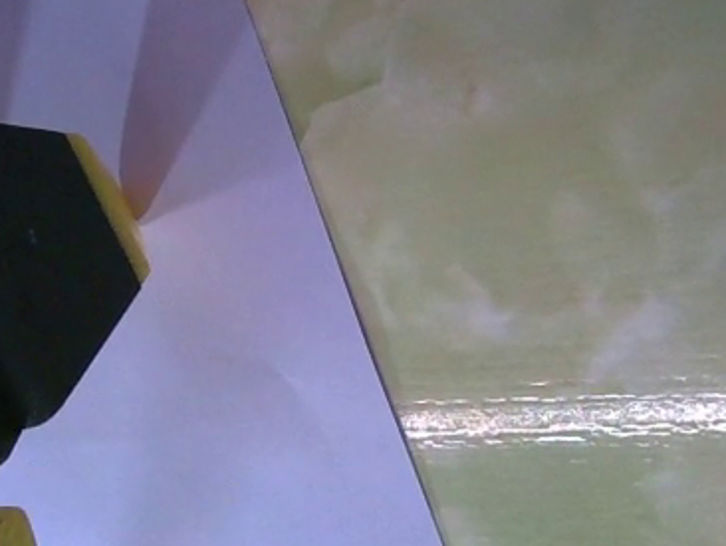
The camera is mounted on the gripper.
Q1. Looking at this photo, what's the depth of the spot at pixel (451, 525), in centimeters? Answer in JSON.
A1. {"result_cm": 18.0}

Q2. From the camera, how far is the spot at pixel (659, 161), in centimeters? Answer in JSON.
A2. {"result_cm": 13.1}

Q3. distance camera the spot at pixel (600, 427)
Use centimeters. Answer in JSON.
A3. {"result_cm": 15.3}

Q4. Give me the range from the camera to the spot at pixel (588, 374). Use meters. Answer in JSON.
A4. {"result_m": 0.151}

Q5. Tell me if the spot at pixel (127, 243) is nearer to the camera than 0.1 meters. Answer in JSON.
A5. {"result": false}

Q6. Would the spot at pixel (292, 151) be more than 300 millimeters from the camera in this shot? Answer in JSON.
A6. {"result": false}

